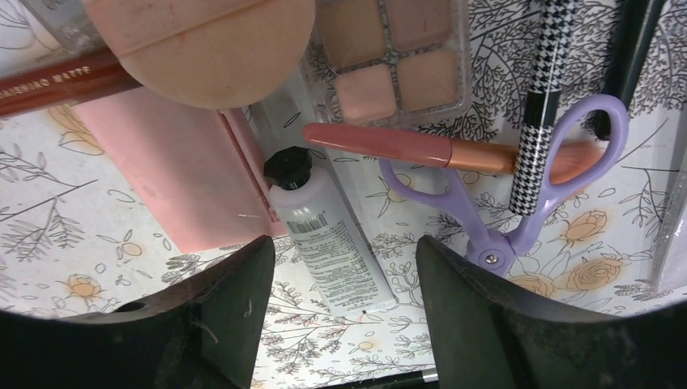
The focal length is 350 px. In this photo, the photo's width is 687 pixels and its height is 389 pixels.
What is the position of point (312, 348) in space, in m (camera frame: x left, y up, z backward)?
(0.023, -0.099, -0.229)

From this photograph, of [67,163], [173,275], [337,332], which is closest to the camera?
[67,163]

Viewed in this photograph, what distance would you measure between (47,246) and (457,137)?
20.0cm

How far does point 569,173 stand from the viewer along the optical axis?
13.2cm

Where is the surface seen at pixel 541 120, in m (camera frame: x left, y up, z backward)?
(-0.062, 0.025, -0.112)

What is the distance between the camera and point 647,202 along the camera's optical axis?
156mm

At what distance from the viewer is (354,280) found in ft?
0.563

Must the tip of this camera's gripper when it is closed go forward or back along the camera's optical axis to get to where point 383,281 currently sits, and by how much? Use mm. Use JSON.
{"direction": "forward", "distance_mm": 33}

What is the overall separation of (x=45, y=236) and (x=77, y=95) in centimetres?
9.3

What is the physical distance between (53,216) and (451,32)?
0.185 meters

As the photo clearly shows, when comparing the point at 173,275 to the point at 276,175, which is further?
the point at 173,275

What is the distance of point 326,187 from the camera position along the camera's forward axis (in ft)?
0.433

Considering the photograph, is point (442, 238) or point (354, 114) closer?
point (354, 114)

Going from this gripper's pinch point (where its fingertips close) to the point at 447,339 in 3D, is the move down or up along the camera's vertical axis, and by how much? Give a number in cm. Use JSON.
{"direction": "down", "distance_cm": 2.4}

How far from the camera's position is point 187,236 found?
0.152 meters

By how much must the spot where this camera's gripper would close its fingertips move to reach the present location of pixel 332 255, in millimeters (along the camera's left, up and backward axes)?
(5, -6, -3)

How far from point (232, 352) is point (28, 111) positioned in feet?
0.351

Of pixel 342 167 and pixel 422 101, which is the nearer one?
pixel 422 101

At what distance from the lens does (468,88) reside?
0.118 m

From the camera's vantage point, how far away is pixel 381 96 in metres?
0.119

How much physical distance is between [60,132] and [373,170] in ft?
0.402

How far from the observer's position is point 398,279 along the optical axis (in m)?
0.188

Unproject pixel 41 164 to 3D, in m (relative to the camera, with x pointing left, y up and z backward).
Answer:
(0.125, 0.014, -0.142)

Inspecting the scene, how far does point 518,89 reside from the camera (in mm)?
125

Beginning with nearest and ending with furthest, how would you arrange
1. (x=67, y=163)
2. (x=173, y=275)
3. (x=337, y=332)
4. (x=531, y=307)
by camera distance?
(x=531, y=307) → (x=67, y=163) → (x=173, y=275) → (x=337, y=332)

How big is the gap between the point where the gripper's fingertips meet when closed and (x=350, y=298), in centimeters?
5.0

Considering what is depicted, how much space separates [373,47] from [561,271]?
0.155 metres
